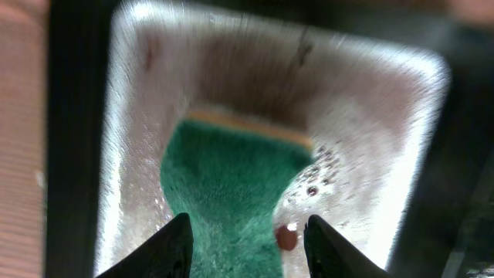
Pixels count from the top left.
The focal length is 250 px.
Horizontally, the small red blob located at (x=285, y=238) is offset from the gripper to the right.
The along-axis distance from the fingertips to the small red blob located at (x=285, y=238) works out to 3.7 cm.
